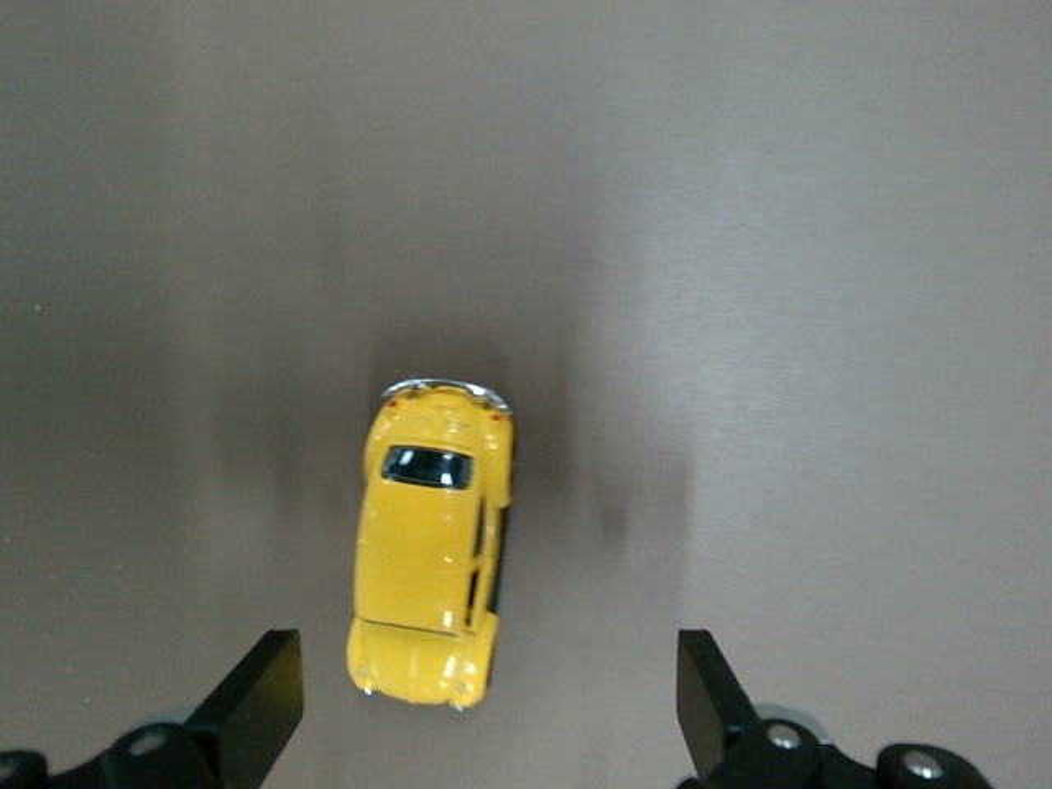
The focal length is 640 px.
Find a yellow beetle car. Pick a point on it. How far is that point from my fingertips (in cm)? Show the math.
Where the fingertips would meet: pixel (491, 642), depth ≈ 16.4 cm
Yellow beetle car: pixel (436, 502), depth ≈ 18.1 cm
Forward = object depth − fingertip depth = 18.1 − 16.4 = 1.7 cm
Right of the fingertips ≈ -1.7 cm
Down from the fingertips ≈ -3.4 cm
Total distance = √(forward² + right² + down²) = √(1.7² + (-1.7)² + (-3.4)²) = 4.2 cm
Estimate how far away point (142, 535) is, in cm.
22.7
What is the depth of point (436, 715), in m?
0.229
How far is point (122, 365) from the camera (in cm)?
21.9
